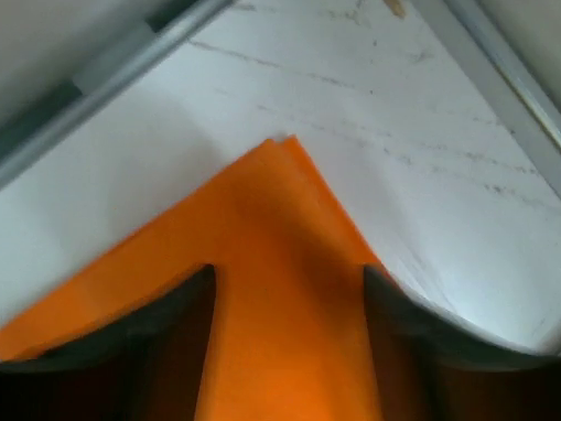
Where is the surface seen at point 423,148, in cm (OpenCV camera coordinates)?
(9.3, -4.1, 27.7)

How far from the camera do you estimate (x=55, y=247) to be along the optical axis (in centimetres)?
26.7

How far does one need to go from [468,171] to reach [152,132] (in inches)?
8.03

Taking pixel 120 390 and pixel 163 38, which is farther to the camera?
pixel 163 38

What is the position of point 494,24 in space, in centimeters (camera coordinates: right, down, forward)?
(14.3, -12.4, 28.3)

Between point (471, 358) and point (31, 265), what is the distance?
0.889 ft

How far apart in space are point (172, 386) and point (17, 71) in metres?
0.239

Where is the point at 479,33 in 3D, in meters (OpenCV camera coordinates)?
(0.133, -0.118, 0.281)

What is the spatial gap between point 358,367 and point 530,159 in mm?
180

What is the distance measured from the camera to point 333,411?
0.882 feet

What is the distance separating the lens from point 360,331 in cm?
26.9

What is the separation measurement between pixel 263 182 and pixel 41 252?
5.57 inches

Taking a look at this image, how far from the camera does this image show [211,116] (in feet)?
0.888

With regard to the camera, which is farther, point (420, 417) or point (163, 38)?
point (163, 38)

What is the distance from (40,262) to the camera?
0.267 metres

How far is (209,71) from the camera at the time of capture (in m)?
0.271

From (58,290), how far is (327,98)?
202 millimetres

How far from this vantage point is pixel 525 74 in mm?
283

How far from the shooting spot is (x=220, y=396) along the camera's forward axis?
26.6cm

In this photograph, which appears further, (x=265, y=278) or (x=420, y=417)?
(x=265, y=278)

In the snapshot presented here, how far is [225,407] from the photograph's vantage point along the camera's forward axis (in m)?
0.266
